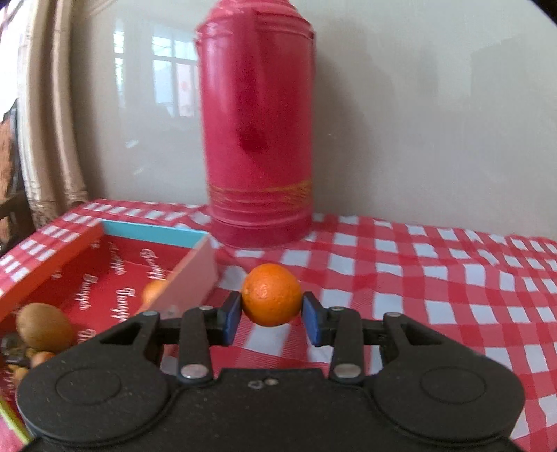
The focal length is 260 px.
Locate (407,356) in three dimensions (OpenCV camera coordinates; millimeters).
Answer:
(37, 33, 58)

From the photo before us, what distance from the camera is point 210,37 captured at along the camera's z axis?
217 mm

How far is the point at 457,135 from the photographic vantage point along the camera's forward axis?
0.302 metres

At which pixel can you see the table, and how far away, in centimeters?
[435, 285], 23.4 centimeters

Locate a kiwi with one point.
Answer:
(44, 324)

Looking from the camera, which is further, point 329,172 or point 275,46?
point 329,172

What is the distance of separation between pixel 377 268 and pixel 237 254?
0.532 feet

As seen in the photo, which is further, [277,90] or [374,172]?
[374,172]

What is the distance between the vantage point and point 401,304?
217 millimetres

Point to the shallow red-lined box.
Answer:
(107, 285)

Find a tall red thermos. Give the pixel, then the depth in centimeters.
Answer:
(257, 138), 25.5 centimeters

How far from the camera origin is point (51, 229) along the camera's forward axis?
38.9cm

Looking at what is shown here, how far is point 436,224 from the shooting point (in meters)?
0.372

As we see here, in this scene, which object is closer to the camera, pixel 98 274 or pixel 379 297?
pixel 379 297

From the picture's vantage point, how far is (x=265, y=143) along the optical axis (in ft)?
0.857

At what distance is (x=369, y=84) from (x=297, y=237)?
25.4 cm

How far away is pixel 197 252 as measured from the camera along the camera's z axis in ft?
0.709

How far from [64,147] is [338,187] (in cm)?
64.5

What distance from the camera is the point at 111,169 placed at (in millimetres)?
538

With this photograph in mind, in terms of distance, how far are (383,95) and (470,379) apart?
1.270 feet

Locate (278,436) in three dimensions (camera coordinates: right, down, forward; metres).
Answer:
(0.001, 0.037, 0.037)
